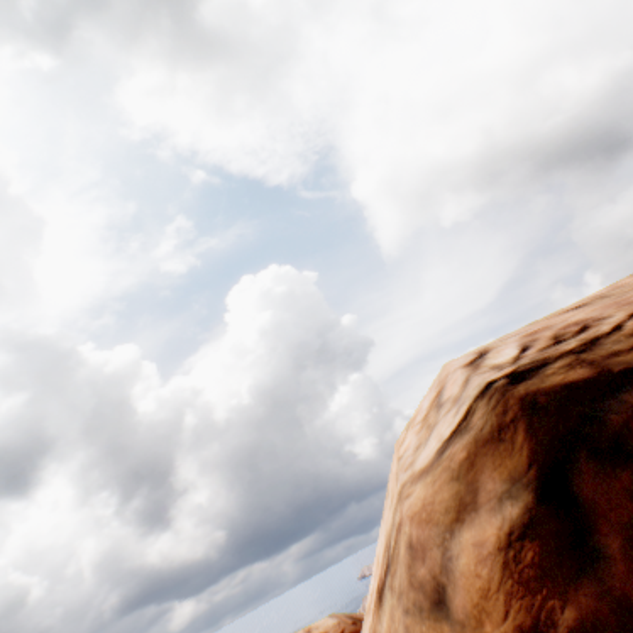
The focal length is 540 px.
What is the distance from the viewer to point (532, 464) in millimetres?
2671

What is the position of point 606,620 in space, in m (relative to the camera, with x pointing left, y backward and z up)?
(-1.12, -2.27, -1.14)

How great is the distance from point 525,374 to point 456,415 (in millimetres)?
536

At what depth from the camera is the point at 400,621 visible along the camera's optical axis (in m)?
3.18

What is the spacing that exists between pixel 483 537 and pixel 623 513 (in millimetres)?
642

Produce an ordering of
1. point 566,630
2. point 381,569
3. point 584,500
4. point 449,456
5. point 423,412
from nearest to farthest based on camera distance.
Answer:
point 566,630 → point 584,500 → point 449,456 → point 381,569 → point 423,412

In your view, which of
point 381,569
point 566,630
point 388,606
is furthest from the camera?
point 381,569

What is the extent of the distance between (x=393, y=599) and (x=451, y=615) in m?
0.61

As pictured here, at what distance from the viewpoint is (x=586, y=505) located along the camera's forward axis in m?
2.48

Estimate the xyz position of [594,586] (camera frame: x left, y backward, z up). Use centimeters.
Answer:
(-112, -234, -105)

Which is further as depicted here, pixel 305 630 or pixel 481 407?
pixel 305 630

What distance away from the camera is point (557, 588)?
240 cm

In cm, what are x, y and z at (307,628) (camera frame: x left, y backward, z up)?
(39, -3062, -1572)

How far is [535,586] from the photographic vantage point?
2.47m

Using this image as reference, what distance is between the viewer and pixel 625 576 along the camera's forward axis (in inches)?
90.7

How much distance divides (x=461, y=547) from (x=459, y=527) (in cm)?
9

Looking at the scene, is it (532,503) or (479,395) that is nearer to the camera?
(532,503)

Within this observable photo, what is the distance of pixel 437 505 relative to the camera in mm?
3030

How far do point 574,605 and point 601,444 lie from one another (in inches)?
26.2

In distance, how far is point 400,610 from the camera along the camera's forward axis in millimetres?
3192

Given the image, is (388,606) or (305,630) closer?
(388,606)

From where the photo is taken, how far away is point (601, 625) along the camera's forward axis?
2270mm

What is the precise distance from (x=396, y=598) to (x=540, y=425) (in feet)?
4.35
